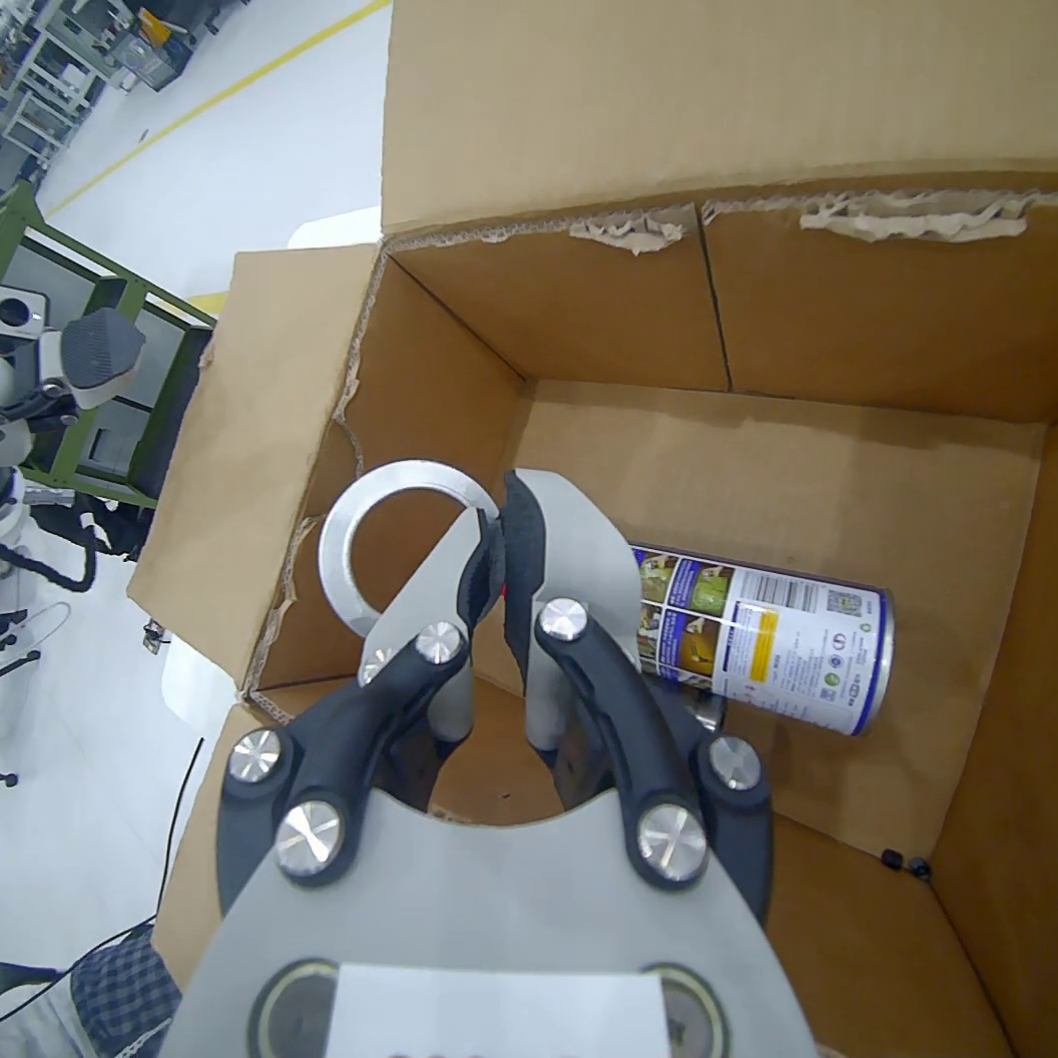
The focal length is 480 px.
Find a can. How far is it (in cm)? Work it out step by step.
Location: (779, 640)
Edge pixels: (743, 701), (769, 568)
Span in pixels = √((769 − 743)² + (701 − 568)²) = 136 px
True span ≈ 6.0 cm
Distance from the camera = focal length × true span / span in pixels = 480 × 6.0 / 136 = 21.2 cm
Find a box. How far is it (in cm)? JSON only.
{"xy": [815, 296], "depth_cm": 17.3}
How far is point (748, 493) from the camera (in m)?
0.270
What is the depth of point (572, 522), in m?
0.102
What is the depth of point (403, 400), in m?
0.256
